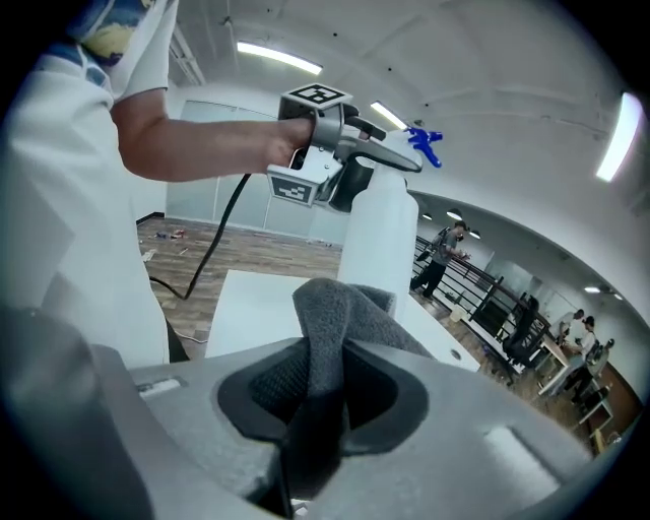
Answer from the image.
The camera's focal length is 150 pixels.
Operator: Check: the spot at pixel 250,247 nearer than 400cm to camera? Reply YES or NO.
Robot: YES
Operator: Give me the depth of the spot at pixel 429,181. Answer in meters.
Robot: About 3.085m from the camera.
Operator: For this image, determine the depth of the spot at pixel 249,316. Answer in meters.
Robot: The camera is 0.359m from the spot at pixel 249,316.
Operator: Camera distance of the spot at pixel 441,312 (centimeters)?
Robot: Estimated at 237.4cm.
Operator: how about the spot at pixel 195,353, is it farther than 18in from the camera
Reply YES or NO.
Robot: YES
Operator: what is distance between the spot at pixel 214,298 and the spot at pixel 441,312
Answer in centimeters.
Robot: I'd say 338.1cm.
